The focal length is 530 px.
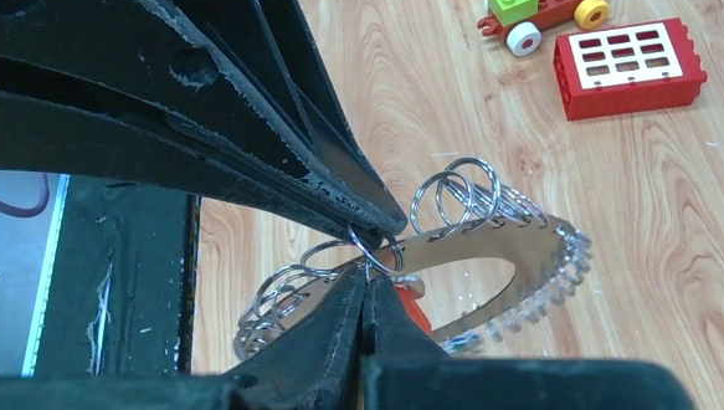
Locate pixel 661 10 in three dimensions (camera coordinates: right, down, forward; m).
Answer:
(0.264, -0.171, 0.458)

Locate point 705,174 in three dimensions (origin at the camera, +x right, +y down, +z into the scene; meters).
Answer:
(0.253, -0.022, 0.377)

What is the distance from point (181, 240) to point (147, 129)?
1.182 feet

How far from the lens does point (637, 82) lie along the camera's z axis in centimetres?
39.0

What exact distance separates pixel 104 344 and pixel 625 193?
0.411 metres

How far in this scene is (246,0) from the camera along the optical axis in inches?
5.28

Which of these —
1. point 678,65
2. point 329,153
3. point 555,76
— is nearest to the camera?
point 329,153

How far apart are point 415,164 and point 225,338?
0.200 m

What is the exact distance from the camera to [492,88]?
0.456m

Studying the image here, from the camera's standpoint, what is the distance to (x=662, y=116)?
408 millimetres

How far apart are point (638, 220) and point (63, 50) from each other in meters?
0.379

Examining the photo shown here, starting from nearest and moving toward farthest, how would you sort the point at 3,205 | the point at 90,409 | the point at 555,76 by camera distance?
the point at 90,409 → the point at 555,76 → the point at 3,205

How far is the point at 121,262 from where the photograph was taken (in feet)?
1.475

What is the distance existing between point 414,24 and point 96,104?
0.451 meters

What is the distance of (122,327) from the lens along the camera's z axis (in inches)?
16.58

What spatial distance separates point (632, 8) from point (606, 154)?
0.524 feet

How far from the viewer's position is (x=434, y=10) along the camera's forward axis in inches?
20.30

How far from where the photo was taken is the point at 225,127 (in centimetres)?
11.4

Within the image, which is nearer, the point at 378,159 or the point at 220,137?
the point at 220,137

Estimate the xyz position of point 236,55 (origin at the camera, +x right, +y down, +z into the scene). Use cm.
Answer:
(-3.2, -3.8, 13.8)

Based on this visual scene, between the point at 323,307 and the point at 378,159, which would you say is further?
the point at 378,159

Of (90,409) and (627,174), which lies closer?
(90,409)

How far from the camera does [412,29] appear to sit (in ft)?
1.672
